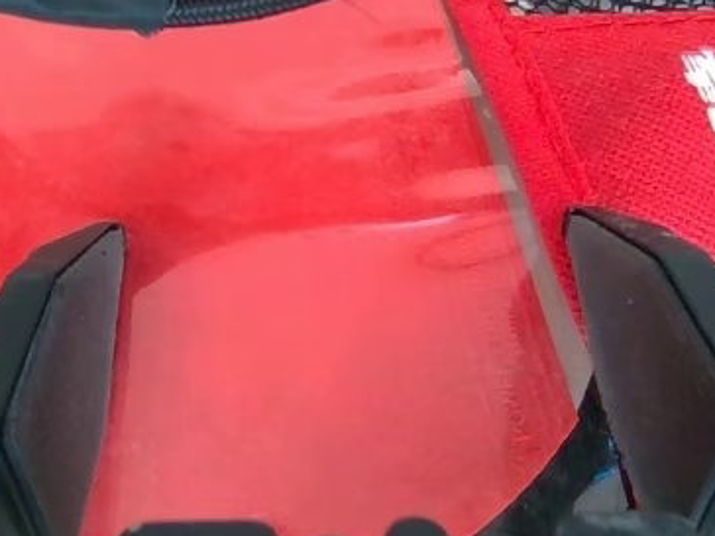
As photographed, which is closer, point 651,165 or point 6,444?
point 6,444

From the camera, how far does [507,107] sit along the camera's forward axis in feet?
0.521

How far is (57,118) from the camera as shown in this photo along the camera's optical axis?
13.6cm

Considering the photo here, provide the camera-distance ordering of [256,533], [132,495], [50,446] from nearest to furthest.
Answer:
[256,533] < [50,446] < [132,495]

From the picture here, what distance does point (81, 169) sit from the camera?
0.134 meters

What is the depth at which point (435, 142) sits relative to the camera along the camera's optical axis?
0.509 feet

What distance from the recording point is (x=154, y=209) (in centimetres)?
13.4

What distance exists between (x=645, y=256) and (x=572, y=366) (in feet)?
0.119

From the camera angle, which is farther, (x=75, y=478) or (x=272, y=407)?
(x=272, y=407)

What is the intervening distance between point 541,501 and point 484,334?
1.17 inches

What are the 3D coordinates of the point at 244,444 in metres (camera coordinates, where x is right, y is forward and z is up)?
(-0.020, 0.135, -0.030)

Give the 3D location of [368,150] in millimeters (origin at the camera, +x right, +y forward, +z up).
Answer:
(2, 143, 22)

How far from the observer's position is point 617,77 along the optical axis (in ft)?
0.531

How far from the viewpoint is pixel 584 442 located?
0.137 m

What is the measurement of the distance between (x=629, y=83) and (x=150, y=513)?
0.407 feet

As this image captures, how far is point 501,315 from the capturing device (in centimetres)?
14.5

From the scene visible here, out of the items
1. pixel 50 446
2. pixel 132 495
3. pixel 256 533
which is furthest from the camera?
pixel 132 495

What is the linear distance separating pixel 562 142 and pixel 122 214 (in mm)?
85

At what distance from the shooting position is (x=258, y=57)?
146mm

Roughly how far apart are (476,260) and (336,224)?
28 mm

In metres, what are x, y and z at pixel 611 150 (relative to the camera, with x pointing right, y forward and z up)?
(0.050, 0.154, 0.023)

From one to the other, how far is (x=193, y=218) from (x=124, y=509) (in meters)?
0.050

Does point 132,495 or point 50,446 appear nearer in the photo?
point 50,446
